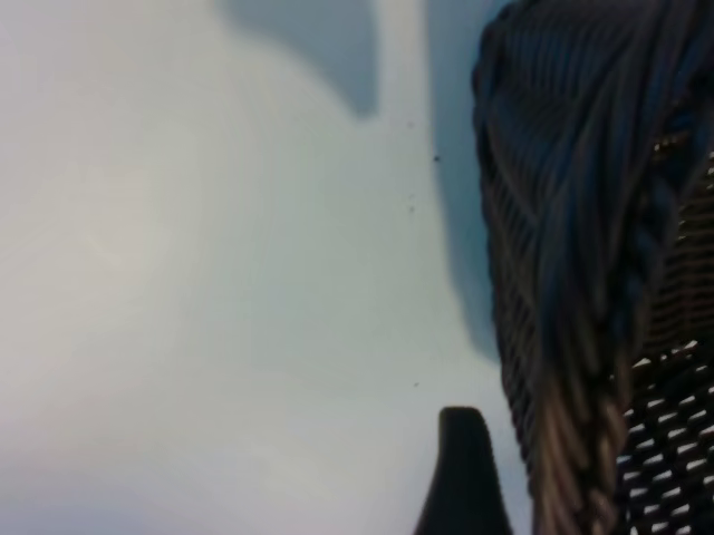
**Estimate depth: pixel [452, 314].
1: 40.9 centimetres
2: 124.0 centimetres
3: 71.2 centimetres
4: 23.5 centimetres**
4

**Tell me the distance between the camera and pixel [55, 156].
1: 10.4 centimetres
2: 17.6 centimetres
3: 6.2 centimetres**
2

**What distance is pixel [102, 383] from the camera at?
1: 39.1 centimetres
2: 21.8 centimetres**
2

